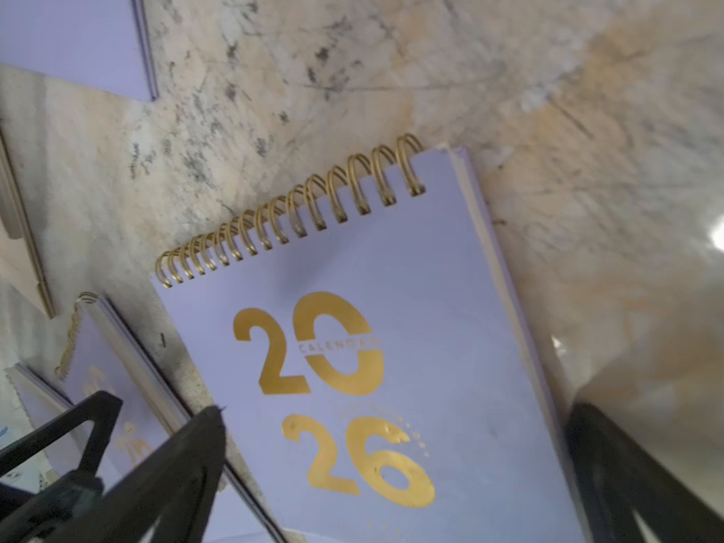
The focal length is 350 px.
**Question:** What's the forward offset of the gold spiral near 283,202 from the fingertips along the tool axis?
**Answer:** Approx. 1.7 in.

**Question:** what's the in-plane offset to the gold spiral near 283,202 from the tool tip's line
**Answer:** Shift it 1.5 in left and 1.8 in up.

